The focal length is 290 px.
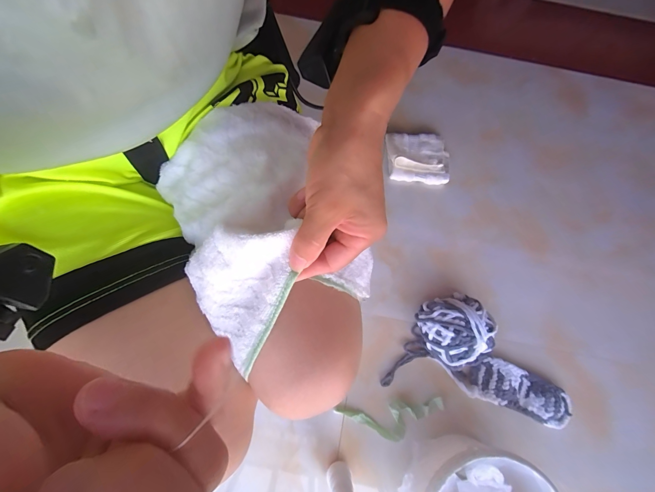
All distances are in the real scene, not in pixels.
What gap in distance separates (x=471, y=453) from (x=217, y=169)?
1.815 feet

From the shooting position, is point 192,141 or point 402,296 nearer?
point 192,141

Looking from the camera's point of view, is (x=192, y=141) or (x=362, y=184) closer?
(x=362, y=184)

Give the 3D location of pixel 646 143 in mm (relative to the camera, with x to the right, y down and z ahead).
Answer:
(906, -291, 838)

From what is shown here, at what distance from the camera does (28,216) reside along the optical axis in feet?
0.855

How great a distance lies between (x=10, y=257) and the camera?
152mm

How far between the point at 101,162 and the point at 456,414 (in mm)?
689

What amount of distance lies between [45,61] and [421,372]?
26.81 inches

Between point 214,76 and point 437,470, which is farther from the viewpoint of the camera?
point 437,470

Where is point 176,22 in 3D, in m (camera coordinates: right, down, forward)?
(-0.095, -0.141, 0.186)

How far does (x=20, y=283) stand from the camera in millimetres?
155

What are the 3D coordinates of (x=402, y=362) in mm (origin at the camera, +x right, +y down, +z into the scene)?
(157, 243, 615)

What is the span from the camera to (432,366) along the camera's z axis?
61.9 cm

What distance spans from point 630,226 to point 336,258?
3.200ft

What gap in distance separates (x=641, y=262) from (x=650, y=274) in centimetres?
3.3

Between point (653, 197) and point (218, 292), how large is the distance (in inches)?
44.77

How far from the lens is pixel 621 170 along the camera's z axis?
0.828 meters

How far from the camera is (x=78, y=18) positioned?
148 millimetres

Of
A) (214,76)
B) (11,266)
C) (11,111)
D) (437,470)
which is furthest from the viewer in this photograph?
(437,470)

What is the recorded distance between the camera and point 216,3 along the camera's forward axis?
198 millimetres

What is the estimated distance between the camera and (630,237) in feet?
2.520

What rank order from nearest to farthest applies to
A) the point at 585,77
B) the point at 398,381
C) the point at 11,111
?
the point at 11,111 < the point at 398,381 < the point at 585,77

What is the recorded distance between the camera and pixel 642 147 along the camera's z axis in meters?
0.835
